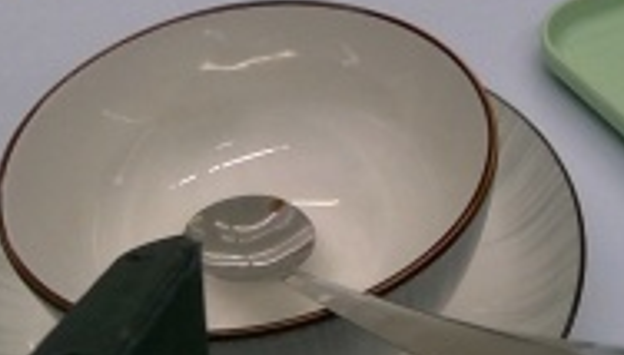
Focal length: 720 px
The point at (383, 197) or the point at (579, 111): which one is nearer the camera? The point at (383, 197).
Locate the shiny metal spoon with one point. (393, 320)
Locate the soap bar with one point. Not in this picture.
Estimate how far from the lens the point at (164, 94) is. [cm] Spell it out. Twenty-one centimetres.
